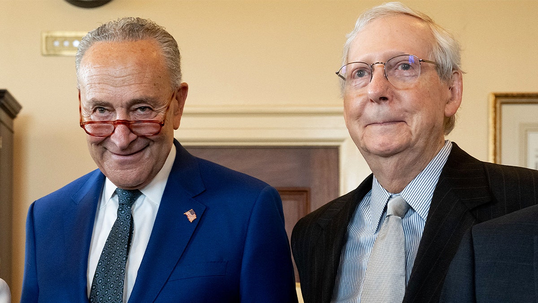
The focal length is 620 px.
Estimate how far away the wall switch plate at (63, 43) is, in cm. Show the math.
Endpoints: (41, 34), (86, 34)
Real size ≈ 24.5 cm
Size in pixels = 86 − 41 = 45 px
Distance from the camera = focal length × real size ÷ size in pixels = 620 × 24.5 ÷ 45 = 337.6 cm
